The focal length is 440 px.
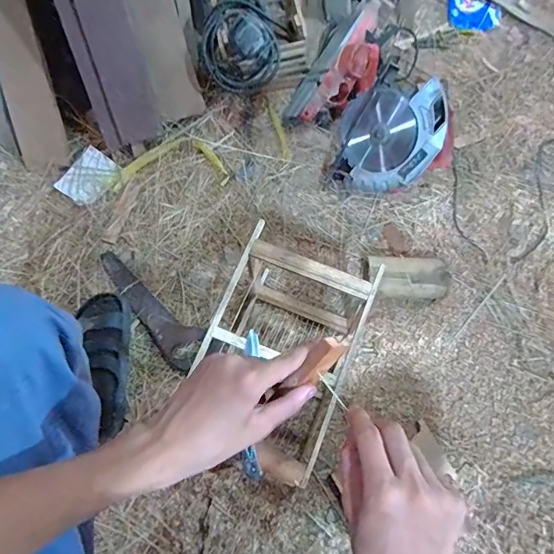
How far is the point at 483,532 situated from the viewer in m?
0.735

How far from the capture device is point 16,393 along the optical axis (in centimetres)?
34.6

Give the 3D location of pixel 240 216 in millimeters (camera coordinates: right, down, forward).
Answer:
(-82, -136, 993)

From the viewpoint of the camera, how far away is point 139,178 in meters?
1.023

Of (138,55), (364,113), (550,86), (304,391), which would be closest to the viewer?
(304,391)

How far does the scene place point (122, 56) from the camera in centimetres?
95.5

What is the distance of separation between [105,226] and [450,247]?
0.765 m

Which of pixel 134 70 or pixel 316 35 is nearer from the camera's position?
pixel 134 70

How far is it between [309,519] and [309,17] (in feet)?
4.053

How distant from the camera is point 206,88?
1.073 metres

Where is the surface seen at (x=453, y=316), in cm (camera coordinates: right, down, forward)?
(36.8, 8.4, 90.5)

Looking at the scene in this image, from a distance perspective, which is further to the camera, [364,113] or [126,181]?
[126,181]

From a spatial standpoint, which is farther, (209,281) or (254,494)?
(209,281)

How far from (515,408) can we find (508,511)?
0.186m

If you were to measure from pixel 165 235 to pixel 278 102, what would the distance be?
1.505 feet

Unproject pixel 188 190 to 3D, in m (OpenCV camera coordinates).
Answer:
(-0.204, -0.197, 1.013)

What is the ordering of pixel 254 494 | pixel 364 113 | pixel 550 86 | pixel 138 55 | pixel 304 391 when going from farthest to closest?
1. pixel 550 86
2. pixel 138 55
3. pixel 364 113
4. pixel 254 494
5. pixel 304 391

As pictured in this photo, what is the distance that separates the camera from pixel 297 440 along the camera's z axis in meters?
0.800

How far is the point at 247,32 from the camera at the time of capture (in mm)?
935

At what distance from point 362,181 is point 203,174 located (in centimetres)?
36.6

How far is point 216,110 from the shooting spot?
108.8 cm

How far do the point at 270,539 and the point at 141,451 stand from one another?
0.528 metres

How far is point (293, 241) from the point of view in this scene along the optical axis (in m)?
0.972
